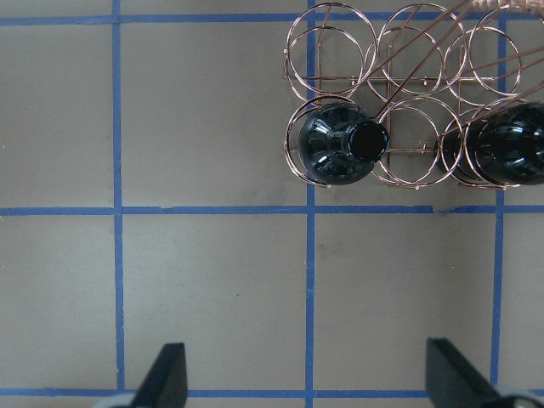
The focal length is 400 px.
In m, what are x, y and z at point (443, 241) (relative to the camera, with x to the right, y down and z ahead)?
(0.213, 0.048, 0.498)

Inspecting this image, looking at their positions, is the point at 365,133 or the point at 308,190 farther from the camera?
the point at 308,190

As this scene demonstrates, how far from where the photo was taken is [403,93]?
490 mm

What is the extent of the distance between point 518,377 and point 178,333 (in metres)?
0.440

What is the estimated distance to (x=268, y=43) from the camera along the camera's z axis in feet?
1.601

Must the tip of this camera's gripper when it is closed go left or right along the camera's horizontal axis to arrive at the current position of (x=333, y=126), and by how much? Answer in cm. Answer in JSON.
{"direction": "right", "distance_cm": 3.7}

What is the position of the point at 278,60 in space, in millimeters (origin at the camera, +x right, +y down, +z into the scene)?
(6, -177, 489)

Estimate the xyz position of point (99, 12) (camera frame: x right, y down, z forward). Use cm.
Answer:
(-21.7, -23.8, 48.8)

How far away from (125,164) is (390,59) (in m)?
0.353

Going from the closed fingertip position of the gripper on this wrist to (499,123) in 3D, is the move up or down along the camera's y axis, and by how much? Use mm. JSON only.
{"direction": "up", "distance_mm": 129}

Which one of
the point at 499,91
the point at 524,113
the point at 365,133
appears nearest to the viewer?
the point at 365,133

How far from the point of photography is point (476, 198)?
494 mm

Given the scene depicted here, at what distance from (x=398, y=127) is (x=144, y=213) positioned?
0.337 meters

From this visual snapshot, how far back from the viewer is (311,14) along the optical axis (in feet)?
1.597

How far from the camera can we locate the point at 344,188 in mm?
496

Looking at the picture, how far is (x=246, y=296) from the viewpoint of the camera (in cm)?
50.5

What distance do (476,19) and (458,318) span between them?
1.227ft

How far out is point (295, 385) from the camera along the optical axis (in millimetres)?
509

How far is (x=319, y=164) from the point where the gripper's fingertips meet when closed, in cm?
19.1

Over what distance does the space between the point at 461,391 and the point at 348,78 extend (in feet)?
1.401

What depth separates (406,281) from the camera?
0.501m

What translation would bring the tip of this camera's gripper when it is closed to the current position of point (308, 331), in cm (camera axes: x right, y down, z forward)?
(3.2, 10.6, 34.6)

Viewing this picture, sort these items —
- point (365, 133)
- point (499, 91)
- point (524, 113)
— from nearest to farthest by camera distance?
point (365, 133)
point (524, 113)
point (499, 91)

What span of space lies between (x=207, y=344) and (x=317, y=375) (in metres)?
0.146

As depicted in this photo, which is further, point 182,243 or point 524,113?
point 182,243

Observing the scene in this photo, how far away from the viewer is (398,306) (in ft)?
1.649

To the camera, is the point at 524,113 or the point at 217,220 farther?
the point at 217,220
